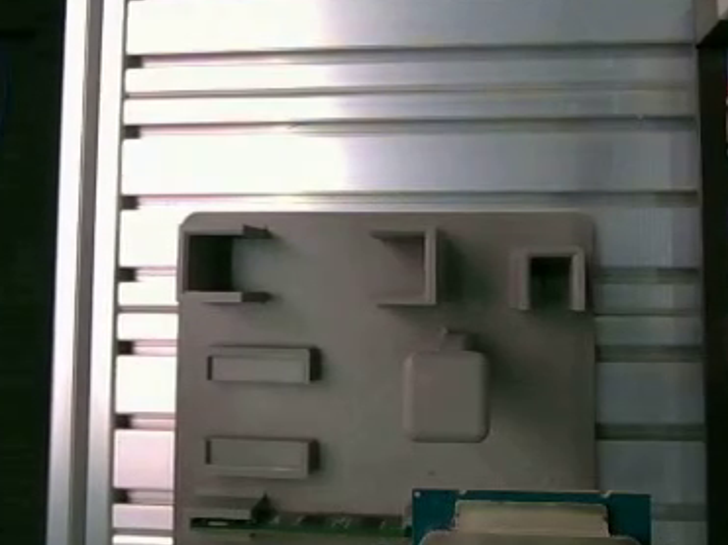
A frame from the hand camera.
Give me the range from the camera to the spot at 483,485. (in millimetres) About 401mm.
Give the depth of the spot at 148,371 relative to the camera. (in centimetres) About 44.2cm.
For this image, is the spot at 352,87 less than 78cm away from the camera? Yes.
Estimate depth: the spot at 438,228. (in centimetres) About 41.0cm.
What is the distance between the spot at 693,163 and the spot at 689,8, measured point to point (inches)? About 3.3in.
